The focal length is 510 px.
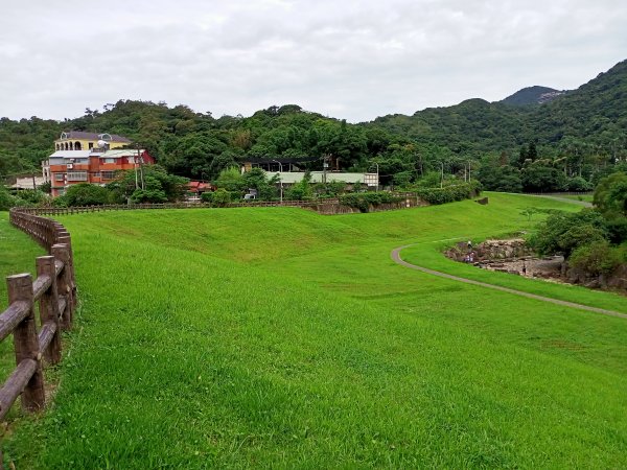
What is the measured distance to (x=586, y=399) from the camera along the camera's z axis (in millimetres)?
10031

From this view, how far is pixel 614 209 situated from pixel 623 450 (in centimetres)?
4331

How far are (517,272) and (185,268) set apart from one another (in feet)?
119

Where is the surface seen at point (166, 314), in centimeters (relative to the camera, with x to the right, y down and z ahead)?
(-276, 151, 968)

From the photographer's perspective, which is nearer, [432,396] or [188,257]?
[432,396]

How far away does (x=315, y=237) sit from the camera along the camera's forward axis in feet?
160

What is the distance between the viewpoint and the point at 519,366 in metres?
11.4

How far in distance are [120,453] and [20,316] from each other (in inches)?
61.1

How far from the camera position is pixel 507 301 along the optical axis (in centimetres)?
2534

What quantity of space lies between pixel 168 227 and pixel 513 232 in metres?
43.6

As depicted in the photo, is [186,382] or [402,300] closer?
[186,382]

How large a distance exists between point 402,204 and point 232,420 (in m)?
70.9

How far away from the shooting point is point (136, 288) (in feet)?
37.7

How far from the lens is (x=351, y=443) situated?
5617mm

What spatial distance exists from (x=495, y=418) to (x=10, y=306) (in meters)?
6.23

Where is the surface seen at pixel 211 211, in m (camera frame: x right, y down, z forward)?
(-9.43, -2.18, 47.59)

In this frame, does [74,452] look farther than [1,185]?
No

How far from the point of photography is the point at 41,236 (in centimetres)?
1900

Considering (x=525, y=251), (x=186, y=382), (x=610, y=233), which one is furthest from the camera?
(x=525, y=251)

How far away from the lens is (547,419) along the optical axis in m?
7.86

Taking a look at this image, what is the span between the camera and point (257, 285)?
15.0 metres

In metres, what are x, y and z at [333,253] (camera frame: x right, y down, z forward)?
(1.70, 1.52, 42.84)

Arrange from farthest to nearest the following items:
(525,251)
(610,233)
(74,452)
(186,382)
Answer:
(525,251) → (610,233) → (186,382) → (74,452)
